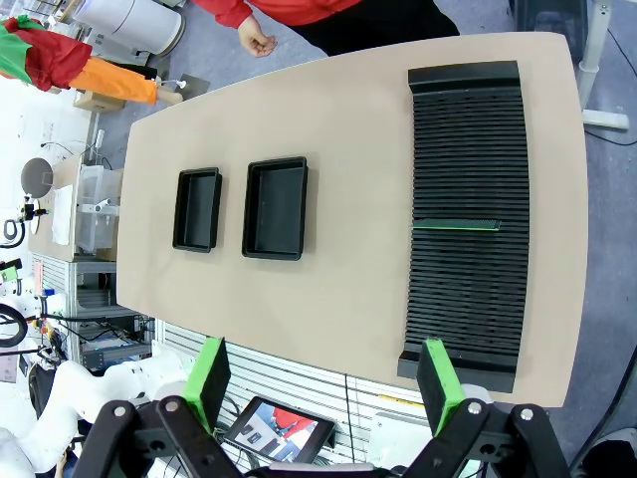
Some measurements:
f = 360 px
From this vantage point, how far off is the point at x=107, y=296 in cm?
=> 218.5
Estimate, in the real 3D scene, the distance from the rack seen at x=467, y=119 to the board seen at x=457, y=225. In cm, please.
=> 16.4
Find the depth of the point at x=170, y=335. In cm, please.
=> 108.7
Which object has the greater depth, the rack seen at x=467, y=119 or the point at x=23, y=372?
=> point at x=23, y=372
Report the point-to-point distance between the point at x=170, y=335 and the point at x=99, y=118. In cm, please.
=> 312.5
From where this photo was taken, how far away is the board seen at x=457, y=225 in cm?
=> 49.4
